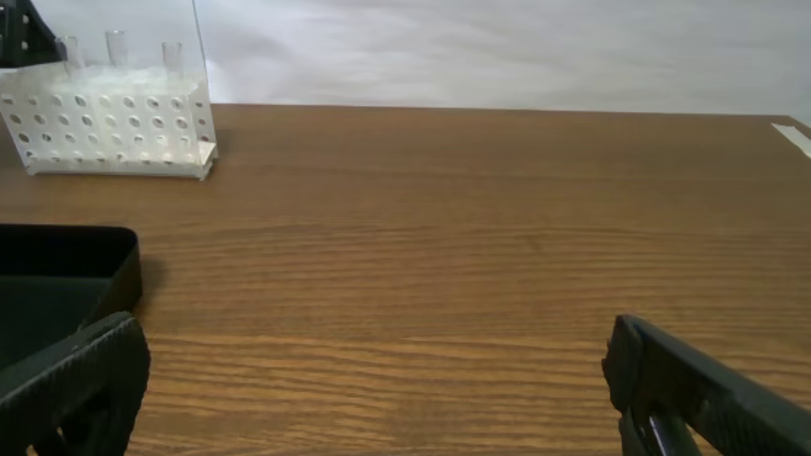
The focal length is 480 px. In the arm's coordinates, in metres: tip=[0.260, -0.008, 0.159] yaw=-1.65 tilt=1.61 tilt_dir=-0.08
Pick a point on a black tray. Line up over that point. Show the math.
Black tray: at (16, 283)
Spot straight below the gripper: below the picture
Offset right in the picture ≈ -0.264 m
Offset up in the picture ≈ 0.169 m
Picture right, in the arm's axes = (cos(yaw), sin(yaw)) = (cos(-1.65), sin(-1.65)) = (-0.079, -0.997)
Picture up, in the arm's axes = (-sin(yaw), cos(yaw)) = (0.997, -0.079)
Move = offset right × picture right + offset up × picture up = -0.264 × (-0.079, -0.997) + 0.169 × (0.997, -0.079) = (0.189, 0.250) m
New position = tip + move = (0.260, -0.008) + (0.189, 0.250) = (0.449, 0.242) m
Distance to move = √(0.189² + 0.250²) = 0.313 m
Lined up to begin with (within 0.02 m)? 0.313 ≥ 0.02, so no
